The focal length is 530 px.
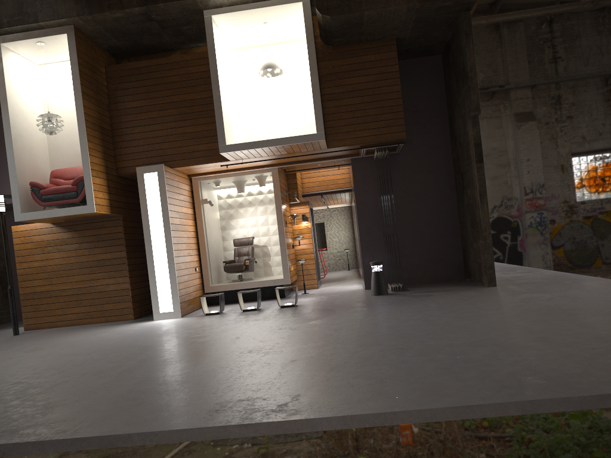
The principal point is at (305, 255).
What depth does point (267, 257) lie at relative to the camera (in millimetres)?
13839

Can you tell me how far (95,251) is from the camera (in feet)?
36.6

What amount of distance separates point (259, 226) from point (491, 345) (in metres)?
9.37

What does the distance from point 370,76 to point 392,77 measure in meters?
0.44

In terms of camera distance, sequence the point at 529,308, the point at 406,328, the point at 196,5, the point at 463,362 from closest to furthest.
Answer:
the point at 463,362 < the point at 406,328 < the point at 529,308 < the point at 196,5

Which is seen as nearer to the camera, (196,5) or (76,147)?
(196,5)

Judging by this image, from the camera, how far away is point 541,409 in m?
3.43

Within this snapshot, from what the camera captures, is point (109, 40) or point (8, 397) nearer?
point (8, 397)

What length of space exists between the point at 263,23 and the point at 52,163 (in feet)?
17.4

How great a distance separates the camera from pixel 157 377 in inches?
211

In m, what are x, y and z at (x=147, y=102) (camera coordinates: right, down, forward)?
(-3.28, -3.18, 10.98)

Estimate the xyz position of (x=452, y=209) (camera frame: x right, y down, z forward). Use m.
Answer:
(3.31, -1.05, 11.90)

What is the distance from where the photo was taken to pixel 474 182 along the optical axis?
33.3 feet

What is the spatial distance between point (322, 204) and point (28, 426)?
14.9 meters

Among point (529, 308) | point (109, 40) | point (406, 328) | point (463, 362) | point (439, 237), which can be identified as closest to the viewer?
point (463, 362)

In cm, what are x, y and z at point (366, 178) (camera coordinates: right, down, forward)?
(138, -175, 1205)

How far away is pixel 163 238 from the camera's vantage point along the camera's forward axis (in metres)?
10.5

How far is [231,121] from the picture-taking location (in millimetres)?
10696

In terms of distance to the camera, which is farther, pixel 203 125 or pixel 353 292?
pixel 353 292

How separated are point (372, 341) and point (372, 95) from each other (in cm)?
630

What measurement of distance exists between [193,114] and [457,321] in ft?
23.2

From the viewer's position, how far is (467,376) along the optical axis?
4.14 meters

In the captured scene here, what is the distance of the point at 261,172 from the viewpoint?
39.7 feet
